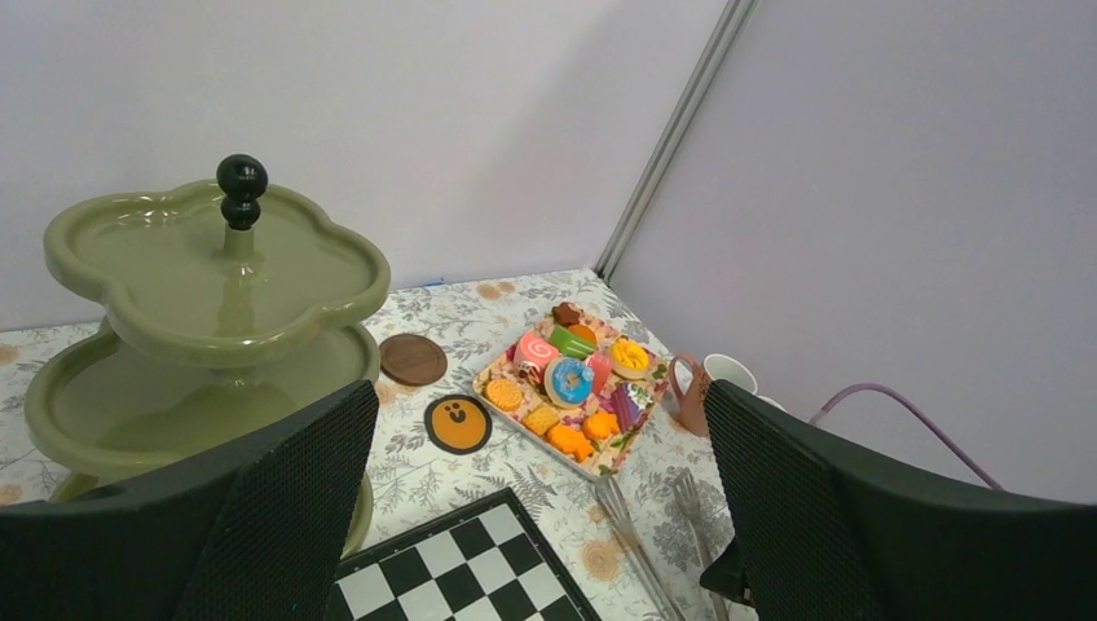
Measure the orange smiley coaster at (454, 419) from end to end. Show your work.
Real size ≈ 7.9 cm
Opposite edges: (424, 424), (490, 424)
Apparent size = 490 - 424 = 66 px
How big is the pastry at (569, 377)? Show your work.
Real size ≈ 6.4 cm
Opposite edges: (569, 357), (569, 406)
Apparent size = 406 - 357 = 49 px
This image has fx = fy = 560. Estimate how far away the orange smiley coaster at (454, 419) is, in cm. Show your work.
Depth = focal length · real size / apparent size = 560 · 7.9 / 66 = 67.0 cm
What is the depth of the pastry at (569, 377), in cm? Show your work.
Depth = focal length · real size / apparent size = 560 · 6.4 / 49 = 73.1 cm
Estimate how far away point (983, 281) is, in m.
0.671
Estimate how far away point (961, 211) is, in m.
0.676
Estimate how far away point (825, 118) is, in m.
0.773
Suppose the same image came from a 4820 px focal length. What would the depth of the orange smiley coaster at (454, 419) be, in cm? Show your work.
Depth = focal length · real size / apparent size = 4820 · 7.9 / 66 = 576.9 cm
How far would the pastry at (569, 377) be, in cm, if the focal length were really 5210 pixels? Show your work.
Depth = focal length · real size / apparent size = 5210 · 6.4 / 49 = 680.5 cm
